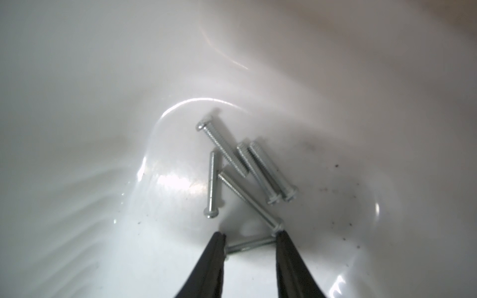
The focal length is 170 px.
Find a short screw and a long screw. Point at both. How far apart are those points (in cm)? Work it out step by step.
Short screw: pixel (272, 196), depth ≈ 8.5 cm
Long screw: pixel (274, 222), depth ≈ 8.9 cm
Offset in the image plane ≈ 1.5 cm
Depth offset = 8.9 − 8.5 = 0.4 cm
Total distance = √(offset in the image plane² + depth offset²) = √(1.5² + 0.4²) = 1.6 cm
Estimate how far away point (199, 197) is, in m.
0.09
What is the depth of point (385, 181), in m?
0.09
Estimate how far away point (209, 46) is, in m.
0.07
